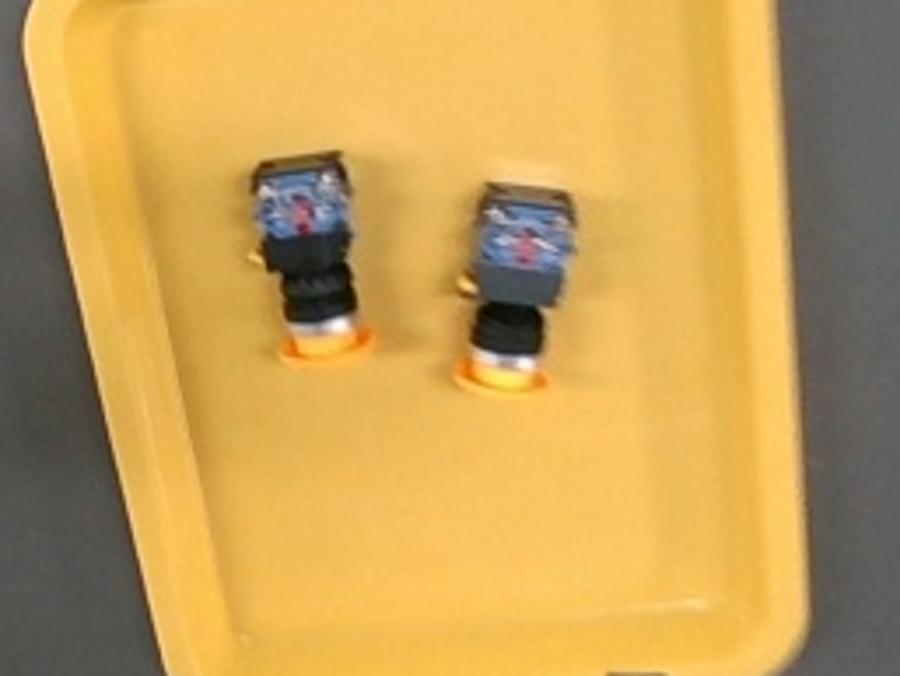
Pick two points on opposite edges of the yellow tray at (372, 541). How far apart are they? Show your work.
Actual size ≈ 26.7 cm
Edges: (87, 327), (785, 269)
Size in pixels = √((785 − 87)² + (327 − 269)²) = 700 px
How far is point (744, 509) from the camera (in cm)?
54.7
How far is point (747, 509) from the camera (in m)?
0.544
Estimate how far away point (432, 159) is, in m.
0.523
